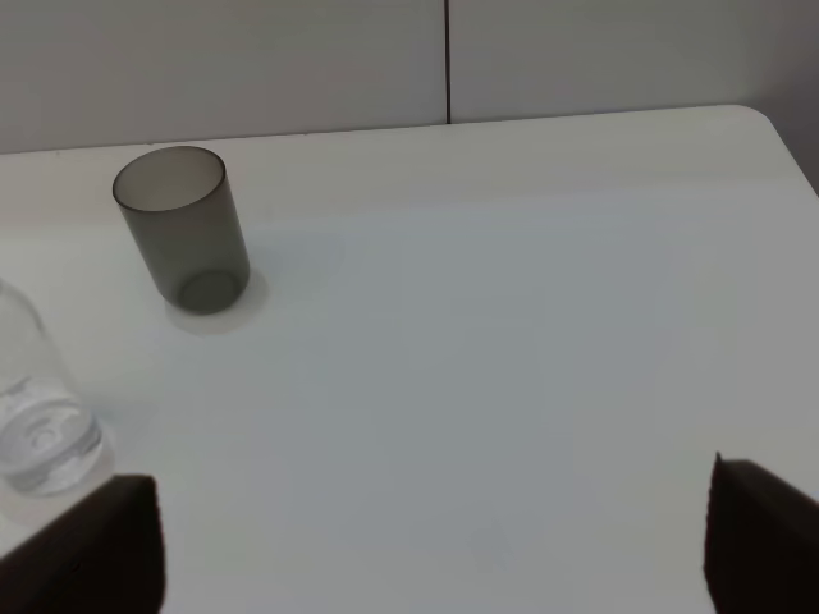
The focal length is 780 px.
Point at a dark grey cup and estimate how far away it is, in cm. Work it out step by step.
Position in the image: (172, 192)
Endpoints: (155, 151), (228, 306)
Apparent size = √((228 - 155)² + (306 - 151)²) = 171 px
Real size ≈ 10.7 cm
Distance from the camera = focal length · real size / apparent size = 780 · 10.7 / 171 = 48.8 cm
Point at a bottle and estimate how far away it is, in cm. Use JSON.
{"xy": [49, 434], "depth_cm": 43.0}
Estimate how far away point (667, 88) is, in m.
0.648
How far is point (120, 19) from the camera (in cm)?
57.8
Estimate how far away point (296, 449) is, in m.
0.438
